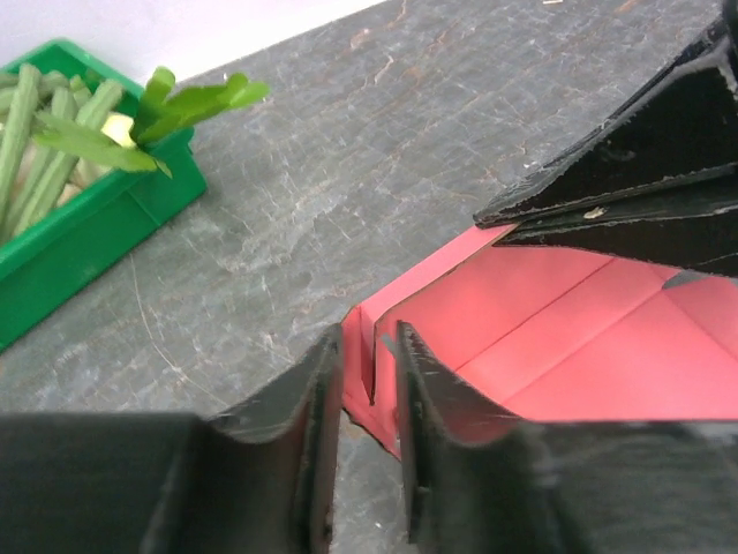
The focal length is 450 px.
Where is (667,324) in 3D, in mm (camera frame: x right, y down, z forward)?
(132, 21, 203)

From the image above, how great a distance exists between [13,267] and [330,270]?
18.9 cm

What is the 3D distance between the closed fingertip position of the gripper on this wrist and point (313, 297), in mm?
137

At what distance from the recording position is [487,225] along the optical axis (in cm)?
14.6

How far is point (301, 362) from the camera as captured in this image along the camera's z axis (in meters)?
0.112

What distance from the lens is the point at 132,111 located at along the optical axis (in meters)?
0.334

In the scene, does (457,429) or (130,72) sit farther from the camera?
(130,72)

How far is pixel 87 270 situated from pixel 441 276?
27.9cm

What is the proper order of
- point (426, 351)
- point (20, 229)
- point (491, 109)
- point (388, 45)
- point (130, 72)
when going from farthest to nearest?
1. point (130, 72)
2. point (388, 45)
3. point (491, 109)
4. point (20, 229)
5. point (426, 351)

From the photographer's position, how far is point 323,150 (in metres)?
0.355

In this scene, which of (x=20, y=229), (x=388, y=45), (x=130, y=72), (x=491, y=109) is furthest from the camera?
(x=130, y=72)

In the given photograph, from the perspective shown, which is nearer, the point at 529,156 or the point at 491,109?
the point at 529,156

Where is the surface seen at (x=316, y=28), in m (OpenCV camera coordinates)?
(-0.062, -0.260, 0.467)

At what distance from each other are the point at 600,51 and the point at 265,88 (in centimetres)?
27.3

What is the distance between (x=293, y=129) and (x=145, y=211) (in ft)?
0.447

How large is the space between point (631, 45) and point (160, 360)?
16.58 inches

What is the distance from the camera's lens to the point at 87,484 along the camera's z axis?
31 mm

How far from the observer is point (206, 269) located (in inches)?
12.19

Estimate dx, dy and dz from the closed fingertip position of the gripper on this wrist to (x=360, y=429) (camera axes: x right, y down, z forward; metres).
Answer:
(-0.006, 0.058, 0.081)

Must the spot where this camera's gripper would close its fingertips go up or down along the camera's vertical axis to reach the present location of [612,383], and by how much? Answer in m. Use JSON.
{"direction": "down", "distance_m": 0.027}

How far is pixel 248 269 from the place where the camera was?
0.303 metres

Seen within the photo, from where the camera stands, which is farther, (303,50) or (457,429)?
(303,50)

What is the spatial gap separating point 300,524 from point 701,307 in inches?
8.10

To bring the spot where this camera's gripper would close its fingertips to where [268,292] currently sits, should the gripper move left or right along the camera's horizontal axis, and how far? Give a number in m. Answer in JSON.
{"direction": "left", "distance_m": 0.067}

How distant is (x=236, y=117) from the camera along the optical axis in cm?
40.3

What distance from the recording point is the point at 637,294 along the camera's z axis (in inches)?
8.23

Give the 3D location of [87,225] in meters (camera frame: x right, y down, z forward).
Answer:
(-0.187, -0.034, 0.290)
